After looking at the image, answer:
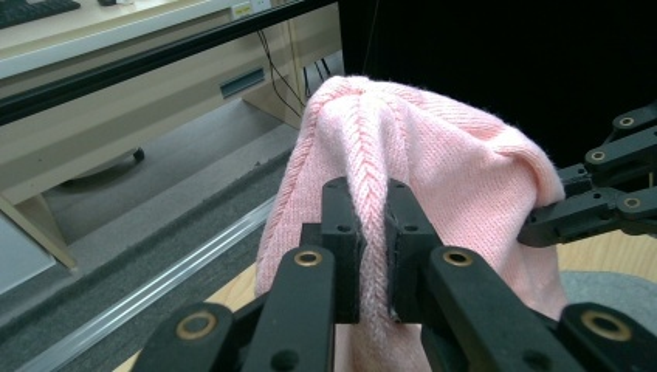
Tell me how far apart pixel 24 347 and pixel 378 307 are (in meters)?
1.417

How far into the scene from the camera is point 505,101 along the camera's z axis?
43.48 inches

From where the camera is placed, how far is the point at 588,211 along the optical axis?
149 mm

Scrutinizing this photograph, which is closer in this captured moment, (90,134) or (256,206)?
(90,134)

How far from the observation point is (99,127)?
1103mm

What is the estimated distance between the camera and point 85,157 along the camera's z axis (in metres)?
1.112

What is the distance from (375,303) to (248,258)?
3.889 ft

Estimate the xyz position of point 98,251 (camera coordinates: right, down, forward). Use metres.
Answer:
(-0.880, 0.251, 1.272)

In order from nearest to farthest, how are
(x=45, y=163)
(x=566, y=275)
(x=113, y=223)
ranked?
(x=566, y=275)
(x=45, y=163)
(x=113, y=223)

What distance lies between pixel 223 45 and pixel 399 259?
1.375 meters

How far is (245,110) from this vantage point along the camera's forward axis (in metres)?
1.934

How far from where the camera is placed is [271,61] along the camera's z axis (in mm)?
1446

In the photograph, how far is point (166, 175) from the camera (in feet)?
5.123

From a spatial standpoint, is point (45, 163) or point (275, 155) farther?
point (275, 155)

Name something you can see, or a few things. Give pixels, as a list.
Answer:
- pink beanie (433,163)

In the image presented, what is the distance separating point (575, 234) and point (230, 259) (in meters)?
1.180

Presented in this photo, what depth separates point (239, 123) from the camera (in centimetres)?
184.7

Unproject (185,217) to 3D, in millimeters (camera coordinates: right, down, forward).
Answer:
(-587, 129, 1369)
